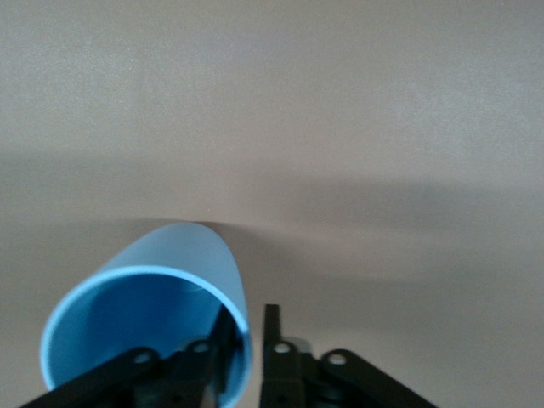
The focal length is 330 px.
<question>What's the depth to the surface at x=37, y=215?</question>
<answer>0.214 metres</answer>
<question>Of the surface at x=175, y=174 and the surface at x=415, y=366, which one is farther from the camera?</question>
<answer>The surface at x=415, y=366</answer>
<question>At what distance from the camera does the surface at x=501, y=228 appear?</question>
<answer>0.221 metres</answer>
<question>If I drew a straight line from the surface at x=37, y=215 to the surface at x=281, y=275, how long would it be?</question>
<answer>0.166 metres</answer>
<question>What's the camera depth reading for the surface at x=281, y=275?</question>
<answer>0.226 metres</answer>
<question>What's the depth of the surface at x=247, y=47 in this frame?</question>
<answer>0.194 metres</answer>
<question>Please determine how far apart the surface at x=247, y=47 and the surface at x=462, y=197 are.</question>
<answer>0.168 metres</answer>
